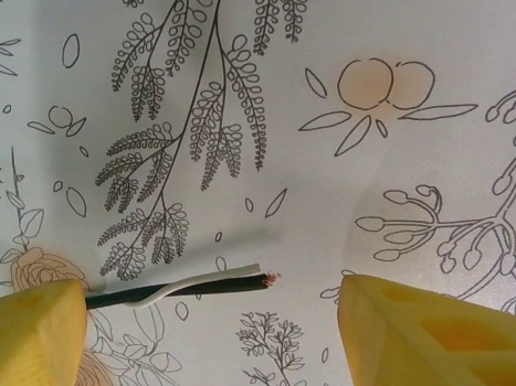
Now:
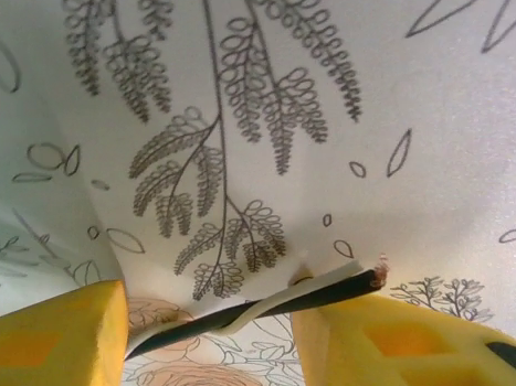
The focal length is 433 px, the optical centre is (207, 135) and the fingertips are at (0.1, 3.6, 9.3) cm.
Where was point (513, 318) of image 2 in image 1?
[316, 372]
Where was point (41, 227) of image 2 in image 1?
[22, 168]
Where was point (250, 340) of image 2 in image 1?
[123, 330]
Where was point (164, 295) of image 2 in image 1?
[79, 262]
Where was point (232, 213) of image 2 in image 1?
[160, 207]
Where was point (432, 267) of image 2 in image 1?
[274, 303]
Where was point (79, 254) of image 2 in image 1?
[36, 200]
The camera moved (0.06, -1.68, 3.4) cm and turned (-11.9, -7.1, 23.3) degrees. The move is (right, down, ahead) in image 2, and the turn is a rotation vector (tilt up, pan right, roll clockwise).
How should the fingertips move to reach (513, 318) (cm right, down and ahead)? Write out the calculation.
In image 1: (316, 372)
Lens distortion: small
With the camera's turn undone = (316, 372) rotated by (11.9, 7.1, -23.3) degrees = (430, 207)
Shift in y = 207 - 318 = -111 px
Pixels from centre = 207 - 135 = 72 px
Depth = (focal length × move down - pixels from centre × move ahead) / shift = (433 × (-1.68) - 72 × 3.4) / (-111) = (-727.44 - 244.8) / (-111) = -972.24 / (-111) = 8.8 cm
Right of the camera = (x - centre x) × depth / focal length = (513 - 207) × 8.8 / 433 = 6.2 cm
Down from the camera = (y - centre y) × depth / focal length = (318 - 135) × 8.8 / 433 = 3.7 cm
Offset = (right, down, depth) - fingertips = (6.2, 3.7, 8.8) - (0.1, 3.6, 9.3) = (6.1, 0.1, -0.5) cm
Is that point where the fingertips would close? no
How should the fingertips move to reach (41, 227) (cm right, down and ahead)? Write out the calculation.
In image 1: (22, 168)
Lens distortion: small
With the camera's turn undone = (22, 168) rotated by (11.9, 7.1, -23.3) degrees = (92, 137)
Shift in y = 137 - 227 = -90 px
Pixels from centre = 137 - 135 = 2 px
Depth = (focal length × move down - pixels from centre × move ahead) / shift = (433 × (-1.68) - 2 × 3.4) / (-90) = (-727.44 - 6.8) / (-90) = -734.24 / (-90) = 8.2 cm
Right of the camera = (x - centre x) × depth / focal length = (41 - 207) × 8.2 / 433 = -3.1 cm
Down from the camera = (y - centre y) × depth / focal length = (227 - 135) × 8.2 / 433 = 1.7 cm
Offset = (right, down, depth) - fingertips = (-3.1, 1.7, 8.2) - (0.1, 3.6, 9.3) = (-3.2, -1.9, -1.1) cm
Is that point where the fingertips would close? no
